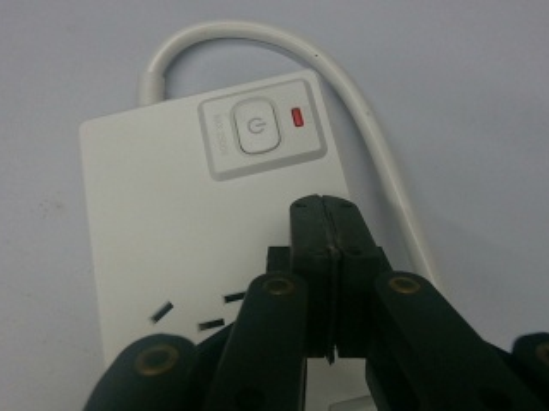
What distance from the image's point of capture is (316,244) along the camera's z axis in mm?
79

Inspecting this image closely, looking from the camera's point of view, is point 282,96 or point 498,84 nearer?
point 282,96

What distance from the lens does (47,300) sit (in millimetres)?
143

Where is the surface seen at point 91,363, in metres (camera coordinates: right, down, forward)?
(-0.066, 0.058, 0.137)

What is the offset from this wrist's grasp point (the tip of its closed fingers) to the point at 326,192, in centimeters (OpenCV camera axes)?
(0.4, -1.0, 0.6)

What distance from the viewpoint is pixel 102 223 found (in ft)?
0.403

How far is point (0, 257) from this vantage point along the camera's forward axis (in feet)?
0.484

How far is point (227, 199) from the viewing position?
120 mm

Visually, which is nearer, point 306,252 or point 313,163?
point 306,252

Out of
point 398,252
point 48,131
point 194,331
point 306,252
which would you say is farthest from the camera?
point 48,131

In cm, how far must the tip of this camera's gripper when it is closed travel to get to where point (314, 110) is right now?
3.9

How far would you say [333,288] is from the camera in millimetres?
76

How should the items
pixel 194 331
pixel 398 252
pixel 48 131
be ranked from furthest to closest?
pixel 48 131
pixel 398 252
pixel 194 331

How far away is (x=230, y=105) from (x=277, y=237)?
0.152 feet

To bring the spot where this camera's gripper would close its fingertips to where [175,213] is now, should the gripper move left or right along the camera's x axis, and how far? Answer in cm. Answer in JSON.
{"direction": "left", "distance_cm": 4.4}

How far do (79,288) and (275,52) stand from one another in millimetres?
121

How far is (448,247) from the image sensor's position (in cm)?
13.5

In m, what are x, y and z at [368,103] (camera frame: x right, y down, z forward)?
(0.035, -0.039, 0.140)

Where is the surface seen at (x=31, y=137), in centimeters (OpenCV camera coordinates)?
(-10.0, -2.8, 15.7)

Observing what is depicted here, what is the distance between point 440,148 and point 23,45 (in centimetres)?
18.3

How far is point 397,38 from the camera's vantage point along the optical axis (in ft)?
0.501

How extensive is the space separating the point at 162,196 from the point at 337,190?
56 millimetres

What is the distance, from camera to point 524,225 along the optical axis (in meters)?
0.134

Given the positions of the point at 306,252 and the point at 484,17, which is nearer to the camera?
the point at 306,252

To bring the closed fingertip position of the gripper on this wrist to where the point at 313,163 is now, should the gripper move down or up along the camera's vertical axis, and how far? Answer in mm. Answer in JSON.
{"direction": "up", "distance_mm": 20}

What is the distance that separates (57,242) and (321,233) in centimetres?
11.5

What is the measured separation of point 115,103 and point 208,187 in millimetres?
68
